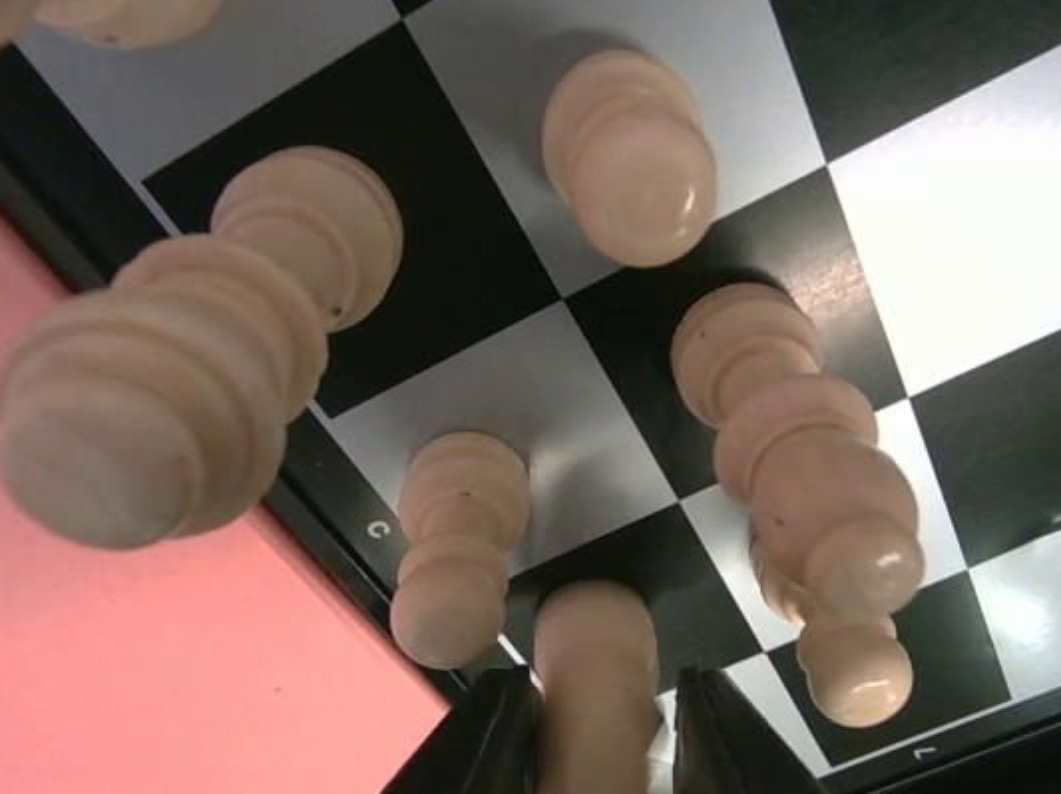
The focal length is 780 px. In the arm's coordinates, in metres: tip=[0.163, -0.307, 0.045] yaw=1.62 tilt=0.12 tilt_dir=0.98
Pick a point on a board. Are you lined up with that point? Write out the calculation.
Board: pixel (982, 154)
Spot straight below the gripper: (607, 716)
Error right in the picture ≈ 0.042 m
Error up in the picture ≈ 0.062 m
Picture right, in the arm's axes = (cos(yaw), sin(yaw)) = (cos(1.62), sin(1.62)) = (-0.049, 0.999)
Picture up, in the arm's axes = (-sin(yaw), cos(yaw)) = (-0.999, -0.049)
Move = error right · picture right + error up · picture up = 0.042 · (-0.049, 0.999) + 0.062 · (-0.999, -0.049) = (-0.064, 0.039) m
Goal = tip + move = (0.163, -0.307) + (-0.064, 0.039) = (0.099, -0.268) m
Distance to move = √((-0.064)² + 0.039²) = 0.075 m
Lined up (within 0.02 m)? 0.075 ≥ 0.02, so no
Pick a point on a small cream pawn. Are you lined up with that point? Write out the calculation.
Small cream pawn: pixel (464, 492)
Spot straight below the gripper: (607, 716)
Error right in the picture ≈ -0.015 m
Error up in the picture ≈ 0.028 m
Picture right, in the arm's axes = (cos(yaw), sin(yaw)) = (cos(1.62), sin(1.62)) = (-0.049, 0.999)
Picture up, in the arm's axes = (-sin(yaw), cos(yaw)) = (-0.999, -0.049)
Move = error right · picture right + error up · picture up = -0.015 · (-0.049, 0.999) + 0.028 · (-0.999, -0.049) = (-0.027, -0.016) m
Goal = tip + move = (0.163, -0.307) + (-0.027, -0.016) = (0.136, -0.323) m
Distance to move = √((-0.027)² + (-0.016)²) = 0.031 m
Lined up (within 0.02 m)? 0.031 ≥ 0.02, so no
